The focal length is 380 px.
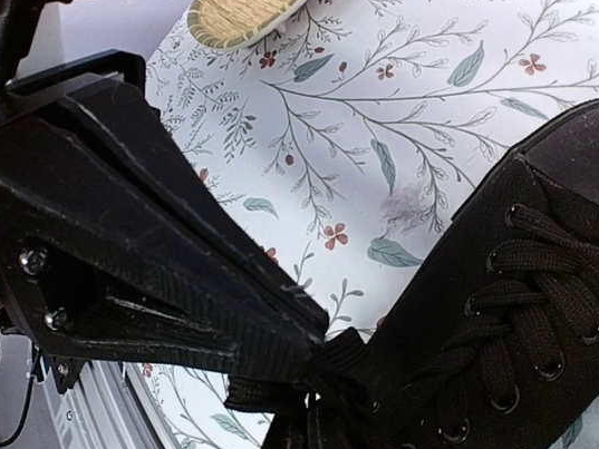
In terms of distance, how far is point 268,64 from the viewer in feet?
0.913

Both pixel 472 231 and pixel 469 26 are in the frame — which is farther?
pixel 469 26

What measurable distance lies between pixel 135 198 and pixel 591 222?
12.5 centimetres

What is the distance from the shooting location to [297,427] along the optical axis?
80 mm

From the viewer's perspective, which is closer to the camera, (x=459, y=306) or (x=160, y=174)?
(x=160, y=174)

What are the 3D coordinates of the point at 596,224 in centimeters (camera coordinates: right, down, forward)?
(9.2, 0.0, 9.3)

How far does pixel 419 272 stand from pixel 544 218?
53 millimetres

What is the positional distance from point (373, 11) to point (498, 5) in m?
0.088

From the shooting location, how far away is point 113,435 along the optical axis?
251mm

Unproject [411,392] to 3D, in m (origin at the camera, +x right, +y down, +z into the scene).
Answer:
(0.032, 0.048, 0.098)

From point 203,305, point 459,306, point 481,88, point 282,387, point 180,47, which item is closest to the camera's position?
point 203,305

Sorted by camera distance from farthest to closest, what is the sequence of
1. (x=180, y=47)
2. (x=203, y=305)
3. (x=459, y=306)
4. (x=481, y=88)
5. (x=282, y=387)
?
1. (x=180, y=47)
2. (x=481, y=88)
3. (x=459, y=306)
4. (x=282, y=387)
5. (x=203, y=305)

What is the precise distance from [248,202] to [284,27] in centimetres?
15.4

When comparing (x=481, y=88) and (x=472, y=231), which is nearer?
(x=472, y=231)

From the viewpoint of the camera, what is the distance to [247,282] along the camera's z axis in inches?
2.84

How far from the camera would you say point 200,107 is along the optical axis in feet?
1.026

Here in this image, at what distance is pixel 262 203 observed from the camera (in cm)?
23.4

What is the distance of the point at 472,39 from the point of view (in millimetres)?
184

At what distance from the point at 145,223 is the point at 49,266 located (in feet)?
0.099

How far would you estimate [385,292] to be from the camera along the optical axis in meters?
0.173

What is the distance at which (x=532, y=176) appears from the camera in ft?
0.374

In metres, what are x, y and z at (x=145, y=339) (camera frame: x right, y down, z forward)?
(-0.037, 0.028, 0.083)
